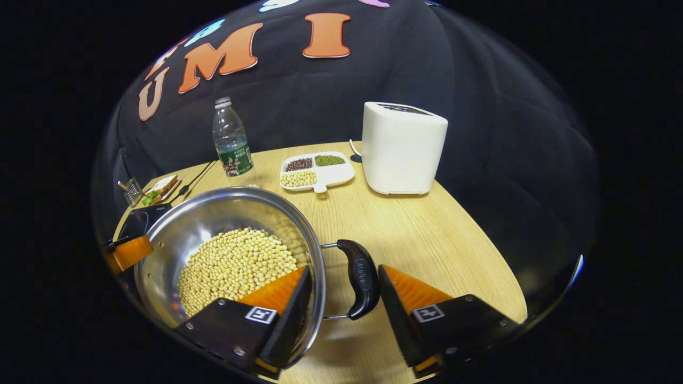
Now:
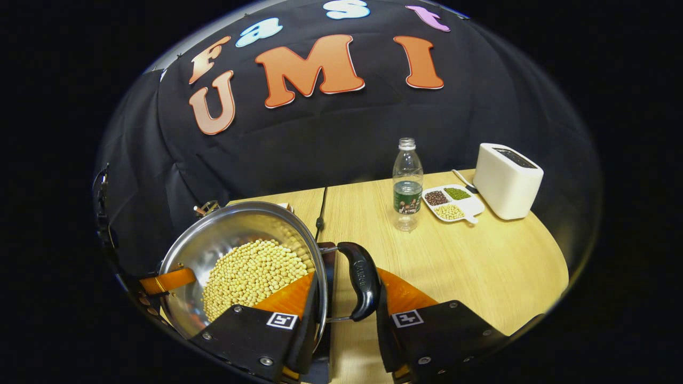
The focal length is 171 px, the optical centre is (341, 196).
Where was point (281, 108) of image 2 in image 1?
[189, 92]
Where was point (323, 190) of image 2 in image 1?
[213, 162]
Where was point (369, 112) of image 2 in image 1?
[258, 85]
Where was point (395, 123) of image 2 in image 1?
[285, 93]
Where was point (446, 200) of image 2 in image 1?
[308, 167]
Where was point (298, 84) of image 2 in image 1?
[203, 70]
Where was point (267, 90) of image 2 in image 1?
[182, 79]
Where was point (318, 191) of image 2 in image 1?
[205, 166]
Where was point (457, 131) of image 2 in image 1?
[363, 99]
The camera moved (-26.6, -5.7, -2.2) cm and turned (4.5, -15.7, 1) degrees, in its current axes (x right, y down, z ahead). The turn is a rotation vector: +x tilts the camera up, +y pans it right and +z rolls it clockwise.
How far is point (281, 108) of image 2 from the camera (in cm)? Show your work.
Match in image 1: (189, 92)
Lens distortion: too large to triangulate
Estimated depth ≈ 51.6 cm
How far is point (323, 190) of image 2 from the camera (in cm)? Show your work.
Match in image 1: (213, 162)
Lens distortion: too large to triangulate
Estimated depth ≈ 61.2 cm
